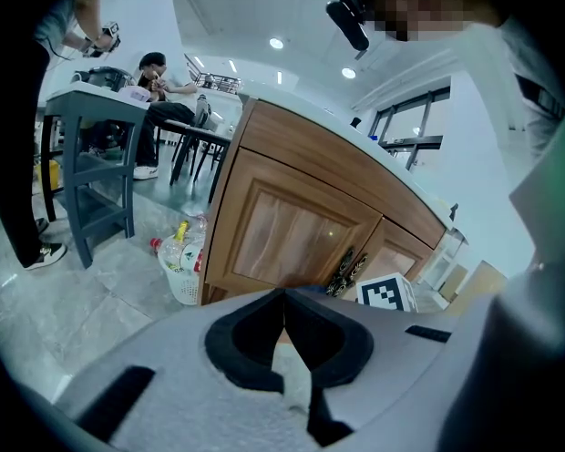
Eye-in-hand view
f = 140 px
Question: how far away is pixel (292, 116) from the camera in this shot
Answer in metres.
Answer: 0.160

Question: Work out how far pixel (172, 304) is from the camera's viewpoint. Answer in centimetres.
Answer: 48.7

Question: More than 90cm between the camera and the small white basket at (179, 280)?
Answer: Nope.

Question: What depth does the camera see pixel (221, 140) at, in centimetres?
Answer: 67.9

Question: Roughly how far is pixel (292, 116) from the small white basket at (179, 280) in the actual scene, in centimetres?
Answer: 58.2

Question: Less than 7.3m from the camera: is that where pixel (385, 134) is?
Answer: Yep.

